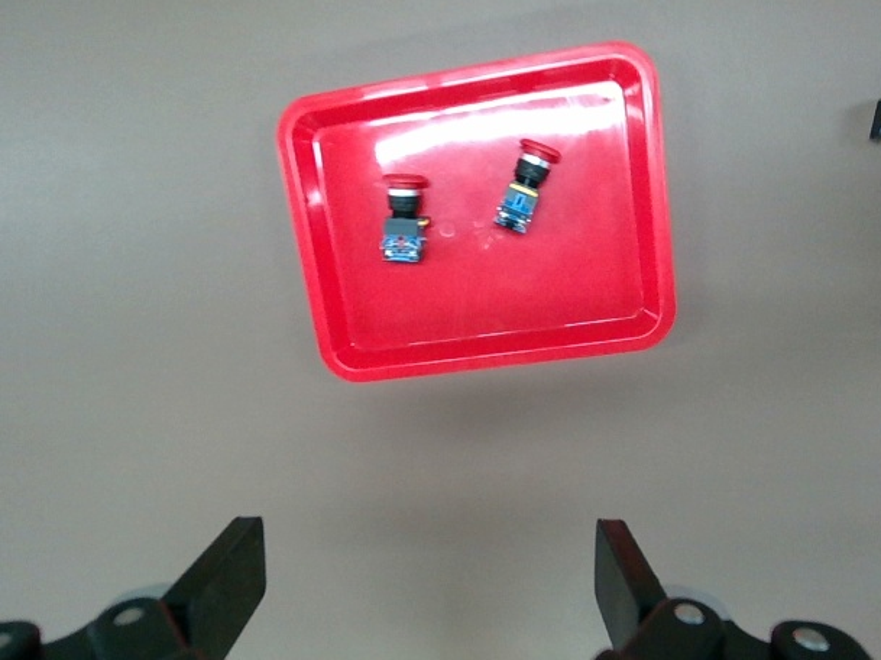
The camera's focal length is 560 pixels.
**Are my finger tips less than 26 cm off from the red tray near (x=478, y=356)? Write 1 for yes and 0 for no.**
0

